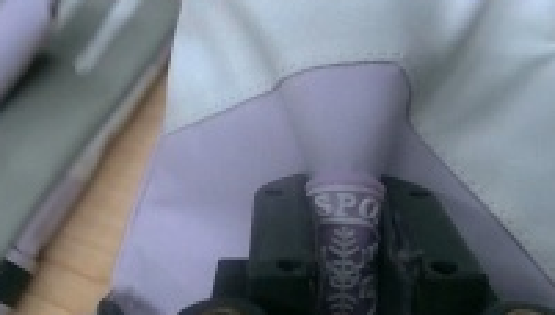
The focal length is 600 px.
### If I'm looking through this camera, how far away is point (269, 230), in cm? Reply in plain English.
The camera is separated from point (269, 230) by 7.8 cm.

### Tell me the distance between the camera and point (487, 73). Measure in cm. Reply in plain English.
The range from the camera to point (487, 73) is 10.2 cm.

### Could you estimate how far point (484, 42) is from the camera, in cm? Reply in plain English.
Seen from the camera, point (484, 42) lies at a depth of 10.2 cm.

